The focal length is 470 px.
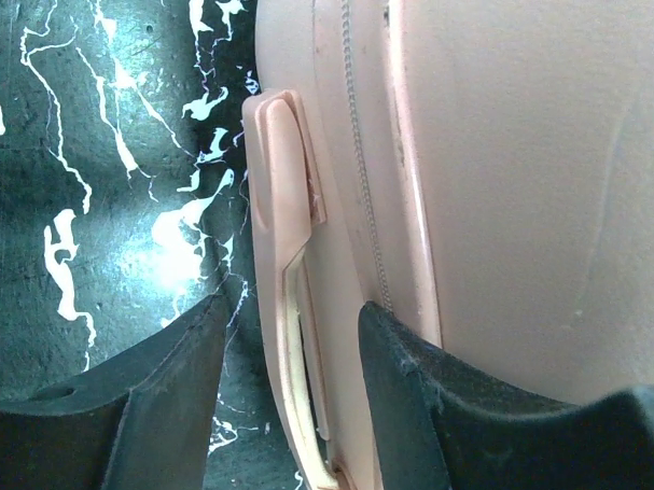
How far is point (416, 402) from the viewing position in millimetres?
81

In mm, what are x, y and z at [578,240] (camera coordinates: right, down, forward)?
(51, -1, 97)

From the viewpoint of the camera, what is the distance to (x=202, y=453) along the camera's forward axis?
0.375ft

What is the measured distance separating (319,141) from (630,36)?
80mm

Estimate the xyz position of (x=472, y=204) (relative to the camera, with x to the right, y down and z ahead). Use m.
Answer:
(0.034, -0.010, 0.112)

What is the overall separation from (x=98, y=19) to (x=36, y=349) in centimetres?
14.6

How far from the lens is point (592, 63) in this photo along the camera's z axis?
87 millimetres

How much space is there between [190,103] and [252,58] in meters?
0.036

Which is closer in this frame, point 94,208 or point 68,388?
point 68,388

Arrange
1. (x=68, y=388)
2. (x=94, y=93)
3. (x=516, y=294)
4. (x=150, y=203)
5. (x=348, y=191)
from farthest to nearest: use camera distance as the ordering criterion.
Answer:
(x=150, y=203) → (x=94, y=93) → (x=348, y=191) → (x=516, y=294) → (x=68, y=388)

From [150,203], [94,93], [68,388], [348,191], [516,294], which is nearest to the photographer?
[68,388]

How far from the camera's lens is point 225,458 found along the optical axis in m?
0.272

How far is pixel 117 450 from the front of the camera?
0.060 meters

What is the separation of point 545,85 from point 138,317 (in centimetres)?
19.8

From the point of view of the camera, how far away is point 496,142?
0.104m

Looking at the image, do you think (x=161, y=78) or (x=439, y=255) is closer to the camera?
(x=439, y=255)

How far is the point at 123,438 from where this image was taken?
6.2 centimetres

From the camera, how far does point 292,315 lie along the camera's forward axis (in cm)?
16.4

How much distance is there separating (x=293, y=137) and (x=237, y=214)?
3.71 inches

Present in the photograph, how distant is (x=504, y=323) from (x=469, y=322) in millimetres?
10

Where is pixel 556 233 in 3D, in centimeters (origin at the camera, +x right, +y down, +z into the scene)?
(4.8, -0.2, 9.9)

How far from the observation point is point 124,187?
0.662 ft
